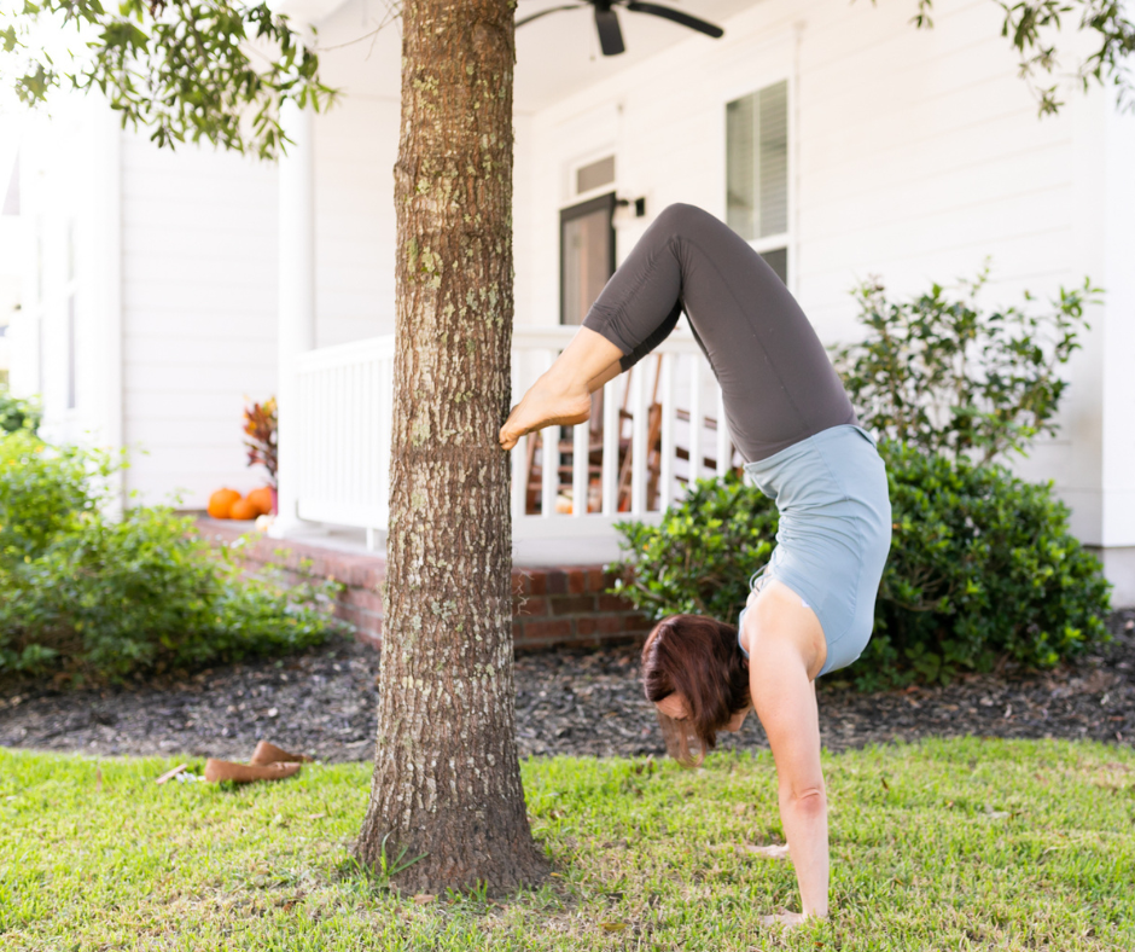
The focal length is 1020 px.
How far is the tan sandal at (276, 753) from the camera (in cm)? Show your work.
Edges: (250, 759), (312, 759)
Physical size ≈ 18.4 cm
Size in pixels = 312 - 250 = 62 px
Distance from the camera = focal length · physical size / size in pixels = 1020 · 18.4 / 62 = 302.7 cm
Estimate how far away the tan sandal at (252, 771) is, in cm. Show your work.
Edges: (204, 769), (299, 771)
Physical size ≈ 26.5 cm
Size in pixels = √((299 - 204)² + (771 - 769)²) = 95 px
Distance from the camera = focal length · physical size / size in pixels = 1020 · 26.5 / 95 = 284.5 cm
